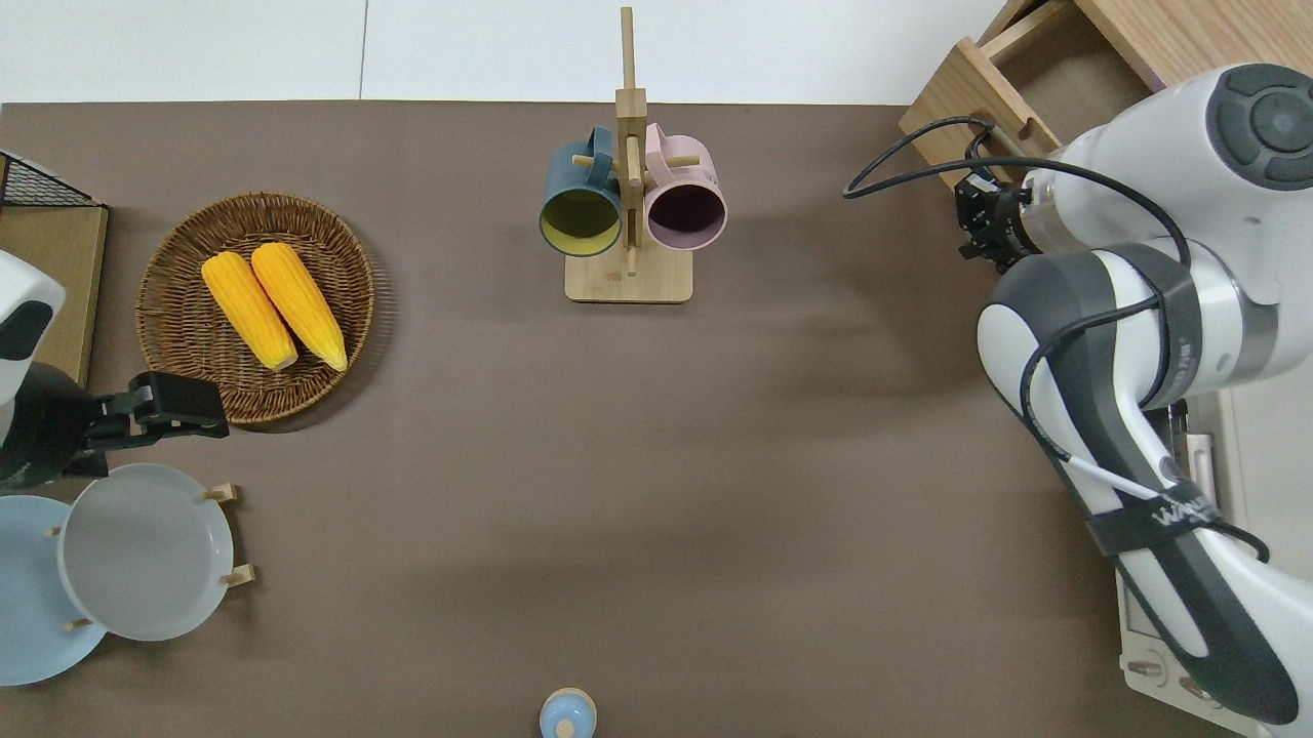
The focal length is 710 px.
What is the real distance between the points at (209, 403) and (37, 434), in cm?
10.3
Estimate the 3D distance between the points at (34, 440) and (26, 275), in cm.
9.1
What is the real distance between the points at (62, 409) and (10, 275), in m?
0.084
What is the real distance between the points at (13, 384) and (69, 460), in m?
0.070
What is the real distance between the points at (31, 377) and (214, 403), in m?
0.105
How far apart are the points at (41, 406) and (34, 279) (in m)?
0.075
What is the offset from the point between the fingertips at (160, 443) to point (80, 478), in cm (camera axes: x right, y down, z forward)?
-3.9, 2.2, -2.4
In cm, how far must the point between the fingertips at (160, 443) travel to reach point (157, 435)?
7.7
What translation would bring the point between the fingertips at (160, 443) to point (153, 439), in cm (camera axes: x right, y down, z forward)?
4.1, -1.0, -6.6
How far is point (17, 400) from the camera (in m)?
0.367
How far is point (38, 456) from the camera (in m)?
0.381
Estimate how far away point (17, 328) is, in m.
0.343
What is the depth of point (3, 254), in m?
0.353
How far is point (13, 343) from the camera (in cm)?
34.4
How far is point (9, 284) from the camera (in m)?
0.342
